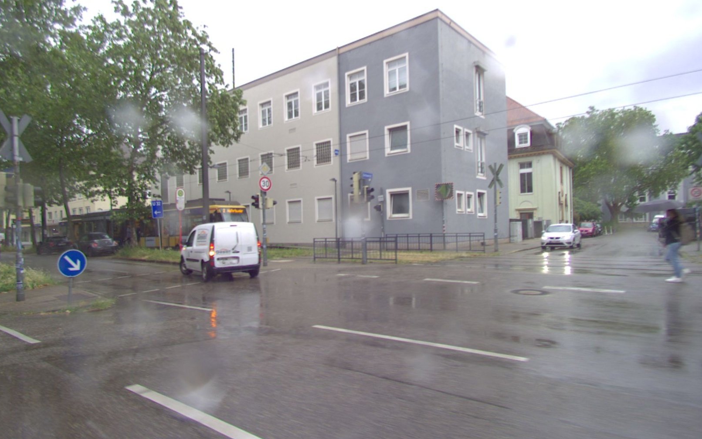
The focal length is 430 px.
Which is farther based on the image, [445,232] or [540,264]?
[445,232]

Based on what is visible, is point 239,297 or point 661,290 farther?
point 239,297

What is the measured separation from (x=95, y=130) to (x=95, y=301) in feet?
87.2

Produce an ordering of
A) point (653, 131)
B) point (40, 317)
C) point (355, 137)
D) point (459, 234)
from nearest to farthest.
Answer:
point (40, 317)
point (459, 234)
point (355, 137)
point (653, 131)

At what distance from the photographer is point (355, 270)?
14485mm

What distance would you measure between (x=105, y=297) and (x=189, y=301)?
4072mm

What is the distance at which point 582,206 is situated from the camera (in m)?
68.0

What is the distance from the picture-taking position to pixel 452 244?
25.4 m

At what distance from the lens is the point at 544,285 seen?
10125 millimetres

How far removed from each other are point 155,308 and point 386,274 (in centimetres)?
1471

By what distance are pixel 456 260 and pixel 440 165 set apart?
8.54 m

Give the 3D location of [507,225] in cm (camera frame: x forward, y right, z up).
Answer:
(3261, 1140, -45)

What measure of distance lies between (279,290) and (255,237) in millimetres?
2823

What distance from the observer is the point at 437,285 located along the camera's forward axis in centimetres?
1054

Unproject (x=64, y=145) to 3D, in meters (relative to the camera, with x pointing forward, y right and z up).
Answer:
(28.23, -19.34, 4.82)

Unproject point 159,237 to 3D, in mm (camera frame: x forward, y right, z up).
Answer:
(28726, -13016, -1179)

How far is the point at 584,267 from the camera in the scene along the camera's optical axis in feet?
44.4

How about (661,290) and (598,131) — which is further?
(598,131)

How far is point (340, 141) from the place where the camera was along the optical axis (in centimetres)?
2913

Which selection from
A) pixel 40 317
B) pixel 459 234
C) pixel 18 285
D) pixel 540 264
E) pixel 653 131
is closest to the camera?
pixel 40 317

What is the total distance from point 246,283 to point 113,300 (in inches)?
144

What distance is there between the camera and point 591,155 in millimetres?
76988

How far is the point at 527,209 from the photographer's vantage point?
50179 mm
